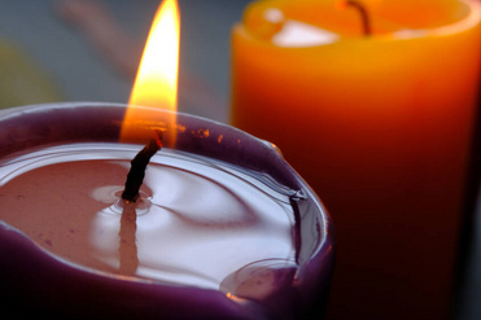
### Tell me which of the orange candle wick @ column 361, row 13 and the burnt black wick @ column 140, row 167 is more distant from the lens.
the orange candle wick

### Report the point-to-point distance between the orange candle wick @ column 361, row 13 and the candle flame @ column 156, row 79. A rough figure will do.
0.08 m

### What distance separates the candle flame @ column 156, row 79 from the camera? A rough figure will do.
0.19 m

